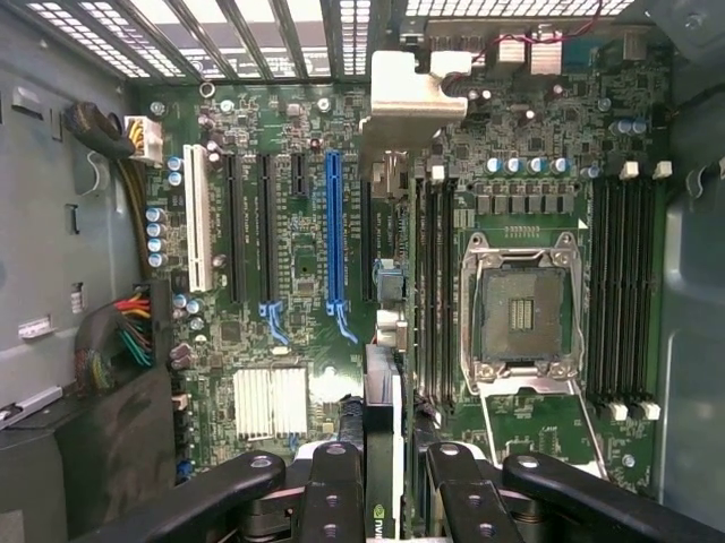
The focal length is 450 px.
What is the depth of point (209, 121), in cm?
26.5
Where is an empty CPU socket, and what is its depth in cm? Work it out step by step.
Location: (522, 311)
Edges: (525, 267), (525, 360)
Size in the image = 360 - 267 = 93 px
Real size ≈ 5.9 cm
Distance from the camera = focal length * real size / size in the image = 450 * 5.9 / 93 = 28.5 cm
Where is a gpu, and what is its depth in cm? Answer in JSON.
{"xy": [383, 397], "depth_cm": 13.6}
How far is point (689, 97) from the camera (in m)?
0.254
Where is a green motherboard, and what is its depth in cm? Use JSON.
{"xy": [283, 338], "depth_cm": 26.7}
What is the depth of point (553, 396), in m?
0.287
